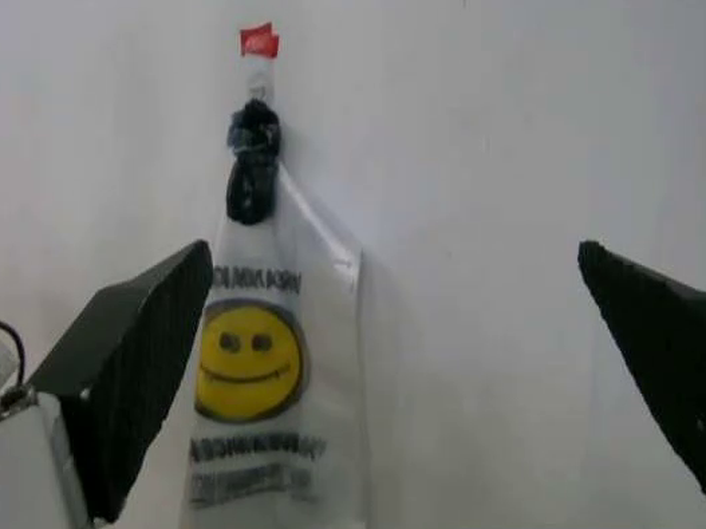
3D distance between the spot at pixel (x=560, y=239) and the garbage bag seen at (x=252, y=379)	375mm.
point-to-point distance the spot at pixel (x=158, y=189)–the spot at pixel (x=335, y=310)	331mm.
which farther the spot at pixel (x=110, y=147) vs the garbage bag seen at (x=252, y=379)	The spot at pixel (x=110, y=147).
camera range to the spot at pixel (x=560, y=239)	438mm.
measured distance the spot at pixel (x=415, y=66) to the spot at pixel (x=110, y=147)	505mm.
